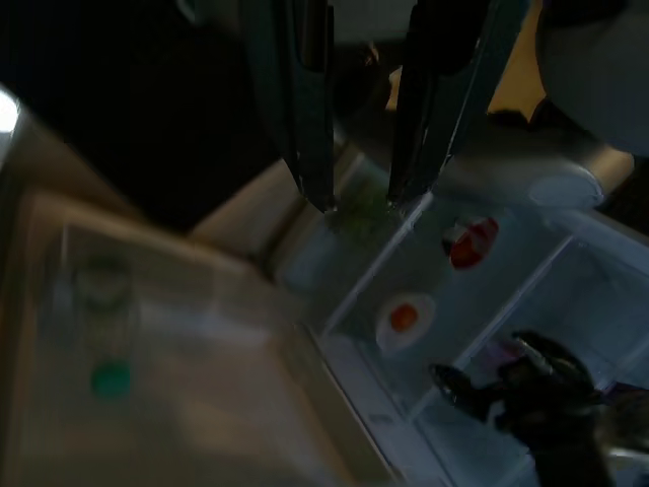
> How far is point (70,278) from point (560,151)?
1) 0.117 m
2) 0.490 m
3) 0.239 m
2) 0.490 m
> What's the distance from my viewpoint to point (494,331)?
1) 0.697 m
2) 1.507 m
1) 0.697 m
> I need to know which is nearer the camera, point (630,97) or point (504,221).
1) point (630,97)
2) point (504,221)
1) point (630,97)
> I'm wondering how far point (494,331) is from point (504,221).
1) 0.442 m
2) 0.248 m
2) 0.248 m
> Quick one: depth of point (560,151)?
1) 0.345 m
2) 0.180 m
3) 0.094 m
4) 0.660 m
1) 0.345 m
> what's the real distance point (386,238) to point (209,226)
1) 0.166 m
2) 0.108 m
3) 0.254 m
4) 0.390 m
4) 0.390 m
